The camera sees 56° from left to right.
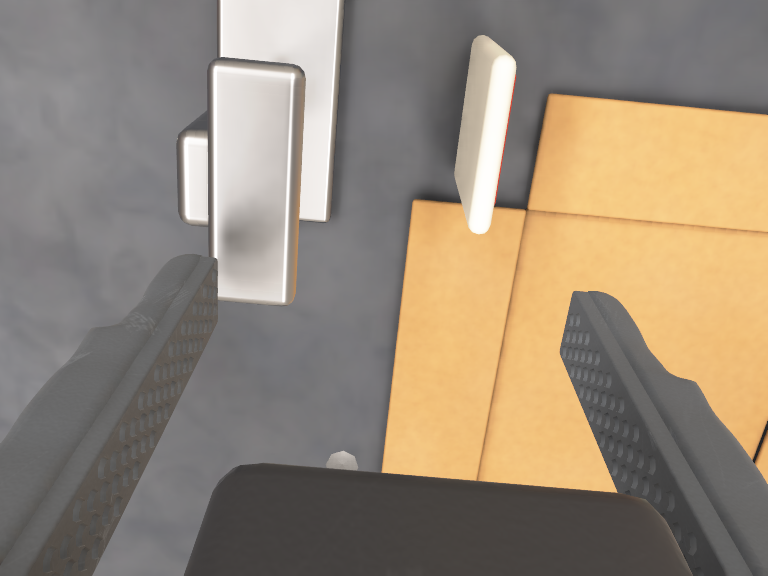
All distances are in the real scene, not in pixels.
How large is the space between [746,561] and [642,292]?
25.5 centimetres

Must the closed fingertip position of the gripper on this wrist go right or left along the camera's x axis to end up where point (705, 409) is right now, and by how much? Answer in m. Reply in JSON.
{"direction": "right", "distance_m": 0.053}

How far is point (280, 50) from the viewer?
0.287m

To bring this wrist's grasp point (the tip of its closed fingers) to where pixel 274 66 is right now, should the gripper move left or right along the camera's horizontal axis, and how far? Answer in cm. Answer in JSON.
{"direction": "left", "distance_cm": 2.6}

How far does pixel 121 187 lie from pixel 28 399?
0.422 feet

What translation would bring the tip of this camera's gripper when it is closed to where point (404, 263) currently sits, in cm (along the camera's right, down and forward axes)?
(0.7, -1.5, 16.4)

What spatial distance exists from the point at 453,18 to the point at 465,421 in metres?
0.189

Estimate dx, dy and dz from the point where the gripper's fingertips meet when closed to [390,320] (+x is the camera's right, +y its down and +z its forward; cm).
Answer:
(0.1, 1.1, 17.6)

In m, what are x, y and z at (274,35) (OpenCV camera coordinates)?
(-0.043, -0.099, 0.284)

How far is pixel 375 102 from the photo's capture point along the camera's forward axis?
302 mm

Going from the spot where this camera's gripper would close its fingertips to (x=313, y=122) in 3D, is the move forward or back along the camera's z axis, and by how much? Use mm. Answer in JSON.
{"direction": "forward", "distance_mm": 130}

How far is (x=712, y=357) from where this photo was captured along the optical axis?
346 mm

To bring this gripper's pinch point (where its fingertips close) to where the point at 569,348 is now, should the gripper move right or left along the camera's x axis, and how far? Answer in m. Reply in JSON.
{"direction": "right", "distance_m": 0.040}

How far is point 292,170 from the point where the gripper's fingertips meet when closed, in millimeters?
39

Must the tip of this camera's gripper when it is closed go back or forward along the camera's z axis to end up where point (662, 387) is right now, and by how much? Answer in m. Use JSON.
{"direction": "back", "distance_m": 0.042}

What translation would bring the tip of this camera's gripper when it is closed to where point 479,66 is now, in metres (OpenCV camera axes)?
(0.032, -0.082, 0.087)

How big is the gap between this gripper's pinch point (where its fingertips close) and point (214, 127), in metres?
0.058

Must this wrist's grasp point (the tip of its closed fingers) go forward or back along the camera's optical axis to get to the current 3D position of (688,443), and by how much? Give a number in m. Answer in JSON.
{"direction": "back", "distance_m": 0.057}

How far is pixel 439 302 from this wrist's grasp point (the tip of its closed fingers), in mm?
166

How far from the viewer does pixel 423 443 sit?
0.366 meters
